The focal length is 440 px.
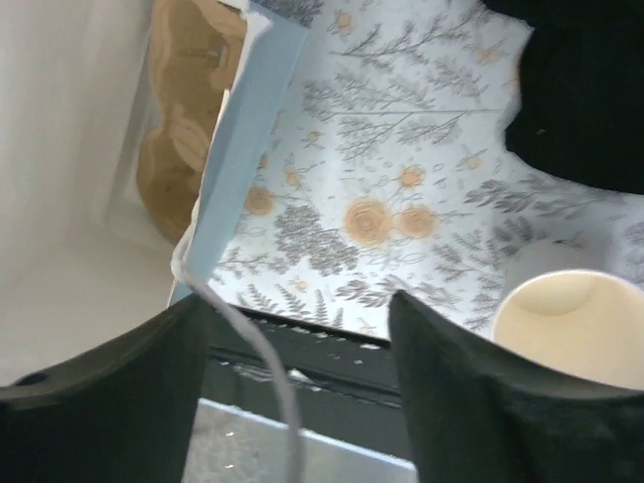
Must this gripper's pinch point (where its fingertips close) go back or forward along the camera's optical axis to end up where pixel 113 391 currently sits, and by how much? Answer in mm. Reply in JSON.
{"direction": "back", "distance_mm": 77}

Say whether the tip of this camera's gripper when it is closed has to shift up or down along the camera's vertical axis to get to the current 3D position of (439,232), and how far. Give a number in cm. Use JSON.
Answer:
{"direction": "up", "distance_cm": 2.7}

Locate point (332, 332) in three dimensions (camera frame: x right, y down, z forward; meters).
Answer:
(0.010, 0.089, 0.426)

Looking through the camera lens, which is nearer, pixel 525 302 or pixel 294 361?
pixel 525 302

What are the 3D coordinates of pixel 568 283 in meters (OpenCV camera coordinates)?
(0.174, 0.030, 0.315)

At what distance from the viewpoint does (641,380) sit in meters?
0.242

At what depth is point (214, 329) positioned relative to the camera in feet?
1.550

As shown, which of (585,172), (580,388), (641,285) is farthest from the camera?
(641,285)

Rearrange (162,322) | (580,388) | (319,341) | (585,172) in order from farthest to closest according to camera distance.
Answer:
1. (319,341)
2. (585,172)
3. (162,322)
4. (580,388)

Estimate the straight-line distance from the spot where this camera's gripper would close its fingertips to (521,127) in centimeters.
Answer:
24.1

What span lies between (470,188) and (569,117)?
85 millimetres

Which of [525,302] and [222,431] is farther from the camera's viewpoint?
[222,431]

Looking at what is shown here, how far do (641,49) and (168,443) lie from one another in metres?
0.306

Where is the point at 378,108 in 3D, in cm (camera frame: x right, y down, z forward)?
(4.5, -10.7, 35.3)

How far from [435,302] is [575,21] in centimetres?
22.5

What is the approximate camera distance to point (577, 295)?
0.314 metres

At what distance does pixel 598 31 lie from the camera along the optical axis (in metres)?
0.257

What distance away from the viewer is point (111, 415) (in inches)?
2.80

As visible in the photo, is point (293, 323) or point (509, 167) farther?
point (293, 323)

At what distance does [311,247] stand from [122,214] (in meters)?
0.210

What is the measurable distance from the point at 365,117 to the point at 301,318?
201mm

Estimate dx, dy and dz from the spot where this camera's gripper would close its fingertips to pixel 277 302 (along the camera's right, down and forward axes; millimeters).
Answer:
(-38, 41, 288)

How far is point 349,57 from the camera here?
1.149ft

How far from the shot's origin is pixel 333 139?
0.373 meters

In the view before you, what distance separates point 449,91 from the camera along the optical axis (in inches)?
13.12

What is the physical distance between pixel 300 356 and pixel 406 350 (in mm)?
333

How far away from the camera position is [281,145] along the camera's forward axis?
39.0 cm
